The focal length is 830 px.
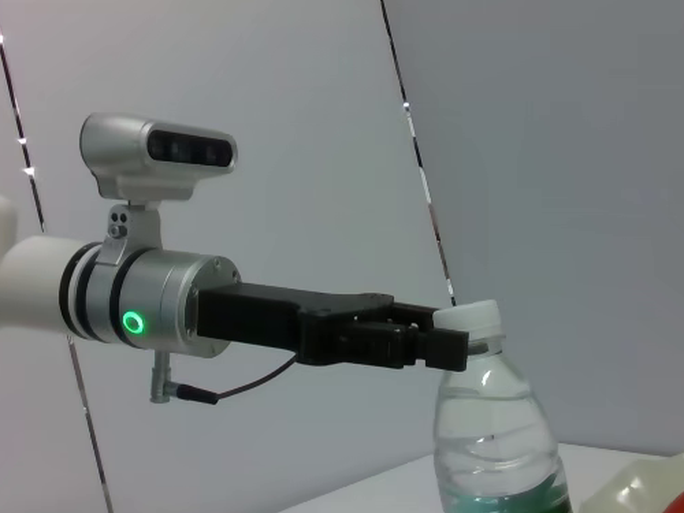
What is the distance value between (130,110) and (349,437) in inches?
15.73

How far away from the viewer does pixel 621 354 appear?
71.5cm

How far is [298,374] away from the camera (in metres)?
0.862

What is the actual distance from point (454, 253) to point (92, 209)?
37.7cm

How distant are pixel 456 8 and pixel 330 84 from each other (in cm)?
16.0

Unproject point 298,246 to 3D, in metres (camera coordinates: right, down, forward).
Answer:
(-0.045, -0.010, 0.872)

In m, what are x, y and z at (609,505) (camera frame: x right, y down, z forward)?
(0.154, 0.144, 0.474)

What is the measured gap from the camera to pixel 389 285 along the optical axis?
903 millimetres

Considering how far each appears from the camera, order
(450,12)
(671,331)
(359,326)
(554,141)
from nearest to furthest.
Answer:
(359,326), (671,331), (554,141), (450,12)

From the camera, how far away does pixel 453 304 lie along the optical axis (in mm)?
929

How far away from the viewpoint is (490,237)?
0.845 metres

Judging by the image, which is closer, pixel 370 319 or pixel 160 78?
pixel 370 319

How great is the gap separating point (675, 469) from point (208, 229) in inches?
19.94

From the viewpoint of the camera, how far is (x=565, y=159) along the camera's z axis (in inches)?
28.58

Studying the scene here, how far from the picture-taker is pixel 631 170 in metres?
0.662

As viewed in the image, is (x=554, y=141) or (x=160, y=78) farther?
(x=160, y=78)

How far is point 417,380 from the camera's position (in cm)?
90.6

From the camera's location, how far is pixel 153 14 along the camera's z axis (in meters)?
0.841

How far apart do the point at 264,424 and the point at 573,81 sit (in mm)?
447

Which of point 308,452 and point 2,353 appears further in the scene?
point 308,452

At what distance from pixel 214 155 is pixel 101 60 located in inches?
16.63

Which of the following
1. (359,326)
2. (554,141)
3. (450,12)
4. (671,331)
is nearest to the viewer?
(359,326)

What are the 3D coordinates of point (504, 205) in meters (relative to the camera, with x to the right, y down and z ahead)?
(0.161, -0.050, 0.814)
